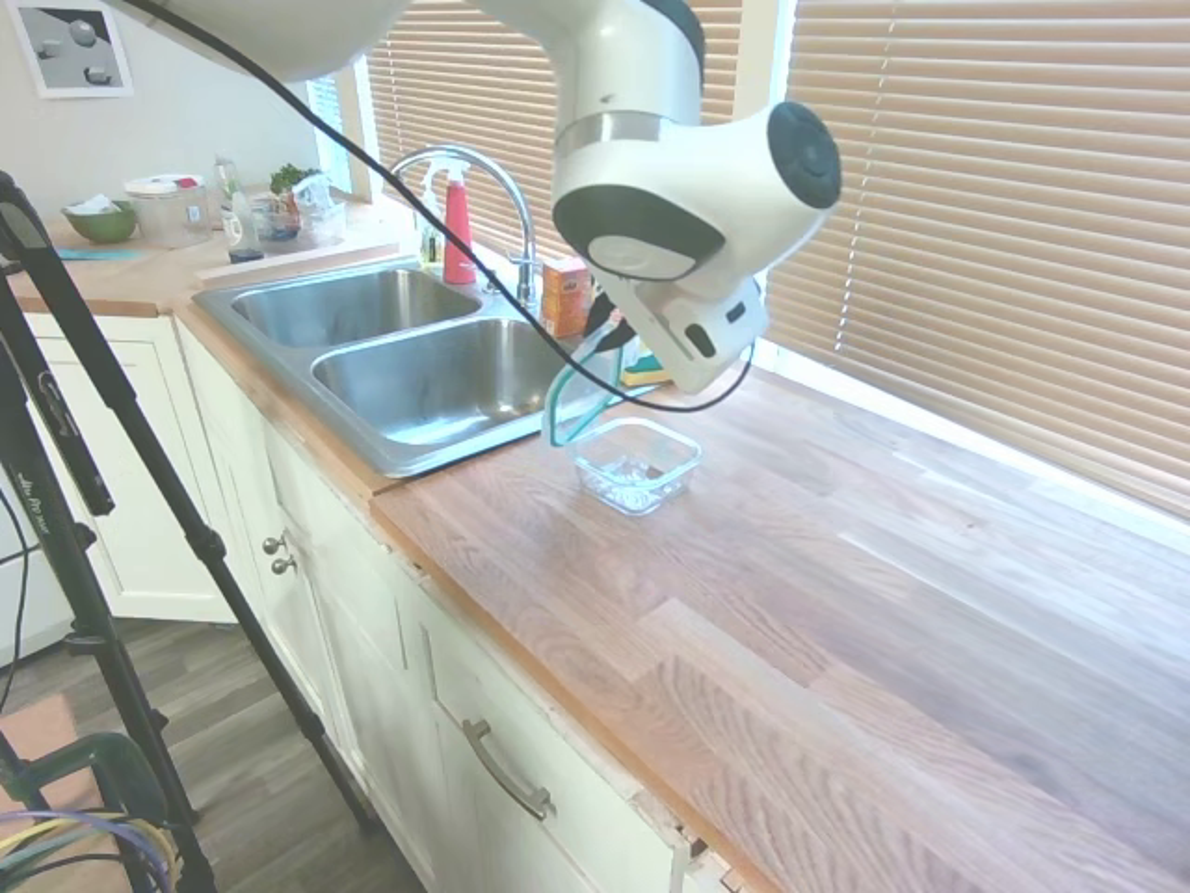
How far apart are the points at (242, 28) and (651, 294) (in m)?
0.335
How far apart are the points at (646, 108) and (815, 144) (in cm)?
10.4
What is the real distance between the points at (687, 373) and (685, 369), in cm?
0.4
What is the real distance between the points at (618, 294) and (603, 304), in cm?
4.1
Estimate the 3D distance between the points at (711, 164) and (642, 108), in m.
0.054
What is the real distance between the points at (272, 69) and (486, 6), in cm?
16.6
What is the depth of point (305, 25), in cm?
29.9
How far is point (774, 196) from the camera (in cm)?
43.6
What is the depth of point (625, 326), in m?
0.681
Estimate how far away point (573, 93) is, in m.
0.458
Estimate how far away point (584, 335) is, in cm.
74.4
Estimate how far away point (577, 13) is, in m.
0.447
